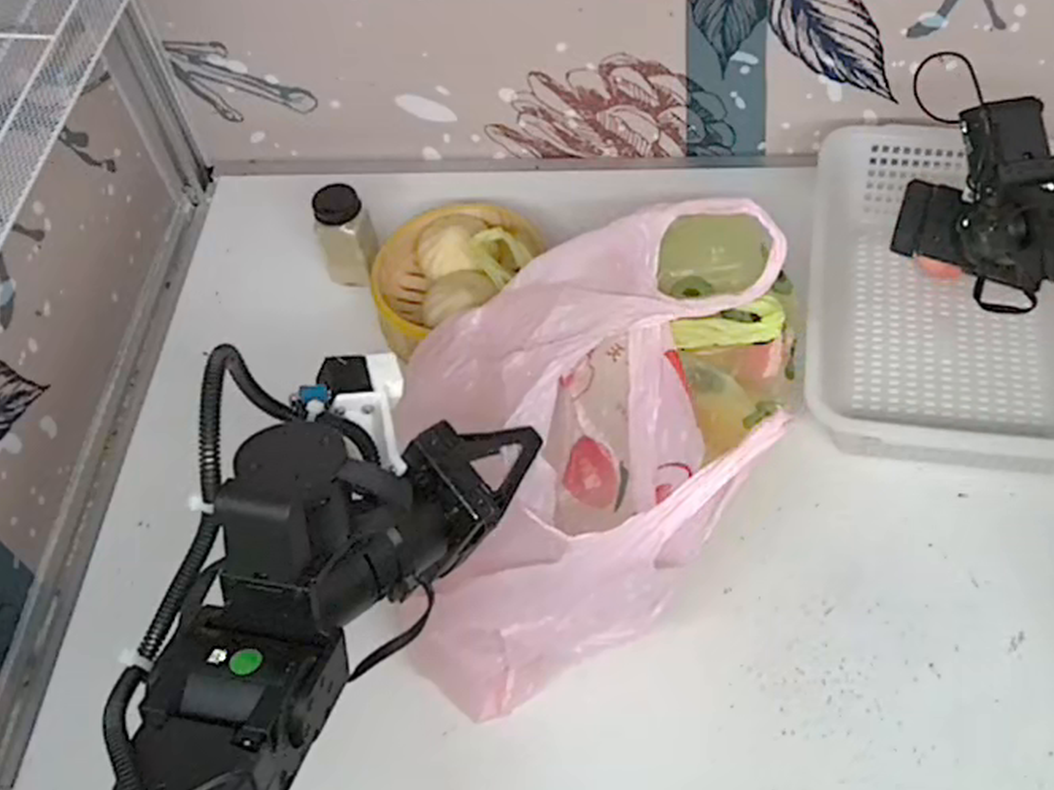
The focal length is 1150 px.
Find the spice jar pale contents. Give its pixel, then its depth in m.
(340, 216), 1.063 m
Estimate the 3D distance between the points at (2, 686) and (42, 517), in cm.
13.9
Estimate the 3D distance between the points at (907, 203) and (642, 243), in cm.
28.0
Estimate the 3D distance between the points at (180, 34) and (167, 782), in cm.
83.0
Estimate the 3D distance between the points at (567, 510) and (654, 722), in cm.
17.0
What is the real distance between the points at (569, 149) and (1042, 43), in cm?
51.4
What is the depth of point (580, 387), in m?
0.90
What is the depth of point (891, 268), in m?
1.14
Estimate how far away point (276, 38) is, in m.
1.18
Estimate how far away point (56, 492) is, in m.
1.03
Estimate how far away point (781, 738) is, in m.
0.85
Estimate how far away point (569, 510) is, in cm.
90.5
